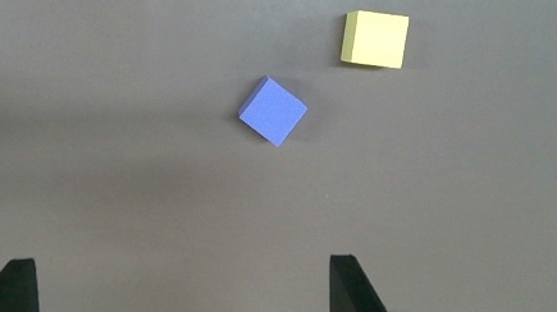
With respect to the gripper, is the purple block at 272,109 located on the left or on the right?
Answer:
right
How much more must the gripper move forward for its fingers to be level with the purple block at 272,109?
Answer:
about 43.1 centimeters
